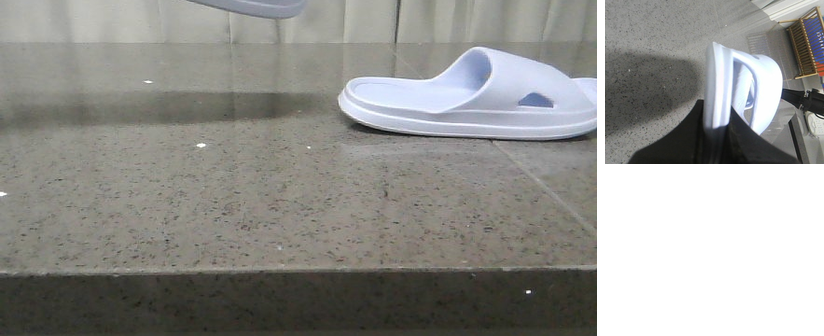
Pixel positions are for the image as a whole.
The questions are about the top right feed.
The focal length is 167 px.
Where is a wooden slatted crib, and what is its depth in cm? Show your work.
Location: (807, 41)
Opposite edges: (800, 18), (815, 74)
Size in pixels = √((815 − 800)² + (74 − 18)²) = 58 px
Actual size ≈ 45.6 cm
Distance from the camera = focal length × actual size ÷ size in pixels = 167 × 45.6 ÷ 58 = 131.3 cm
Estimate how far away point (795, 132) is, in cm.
107.0
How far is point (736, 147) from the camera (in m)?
0.06
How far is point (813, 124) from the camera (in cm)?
116.2
